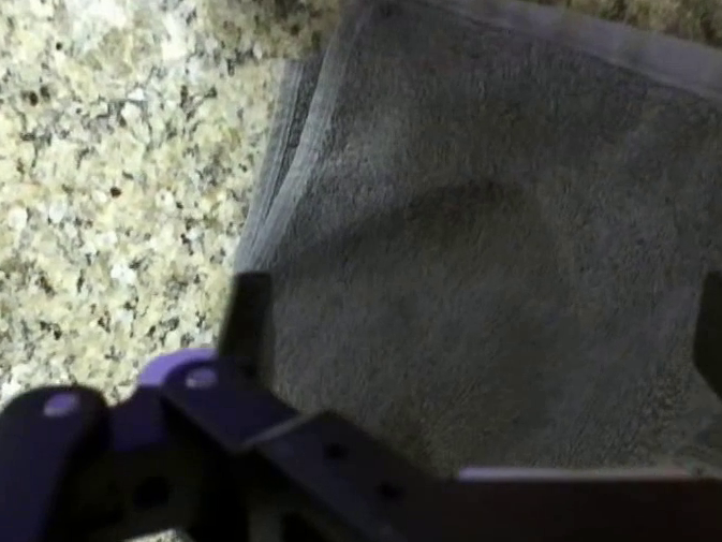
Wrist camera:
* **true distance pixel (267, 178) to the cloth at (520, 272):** 0.12 metres
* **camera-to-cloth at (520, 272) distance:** 0.35 metres
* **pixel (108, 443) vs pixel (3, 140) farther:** pixel (3, 140)
